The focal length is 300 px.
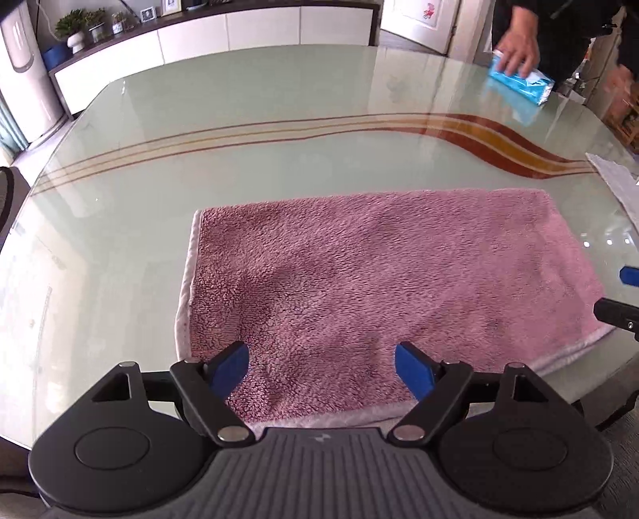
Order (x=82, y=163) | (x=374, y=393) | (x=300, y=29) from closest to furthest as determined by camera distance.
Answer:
(x=374, y=393), (x=82, y=163), (x=300, y=29)

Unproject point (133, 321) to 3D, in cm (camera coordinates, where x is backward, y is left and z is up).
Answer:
(-18.3, 13.2, -2.9)

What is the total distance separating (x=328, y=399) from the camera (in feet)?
0.523

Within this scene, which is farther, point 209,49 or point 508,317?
point 209,49

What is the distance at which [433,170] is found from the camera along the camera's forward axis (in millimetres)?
270

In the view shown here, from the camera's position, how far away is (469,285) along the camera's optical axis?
195 mm

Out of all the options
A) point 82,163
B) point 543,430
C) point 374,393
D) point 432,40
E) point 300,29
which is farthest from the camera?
point 432,40

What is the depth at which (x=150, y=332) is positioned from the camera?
18.0 cm

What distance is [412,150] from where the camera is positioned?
284 mm

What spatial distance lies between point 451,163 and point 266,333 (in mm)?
249

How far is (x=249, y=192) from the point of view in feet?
0.797

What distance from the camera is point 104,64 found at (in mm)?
1071

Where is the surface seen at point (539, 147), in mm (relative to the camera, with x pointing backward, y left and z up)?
(-328, -321, 195)

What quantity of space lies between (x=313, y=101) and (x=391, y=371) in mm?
318

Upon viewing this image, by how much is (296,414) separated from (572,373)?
0.218 meters

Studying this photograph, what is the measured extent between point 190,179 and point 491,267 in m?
0.265

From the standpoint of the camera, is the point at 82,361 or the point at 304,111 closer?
the point at 82,361

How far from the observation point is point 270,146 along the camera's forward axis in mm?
276

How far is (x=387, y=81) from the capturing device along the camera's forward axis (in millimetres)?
372

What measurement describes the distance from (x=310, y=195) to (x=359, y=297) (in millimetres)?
103

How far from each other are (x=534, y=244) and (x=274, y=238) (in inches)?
8.56

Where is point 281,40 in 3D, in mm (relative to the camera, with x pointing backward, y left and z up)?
(-1195, 204, 1235)

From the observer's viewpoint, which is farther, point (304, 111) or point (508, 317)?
point (304, 111)
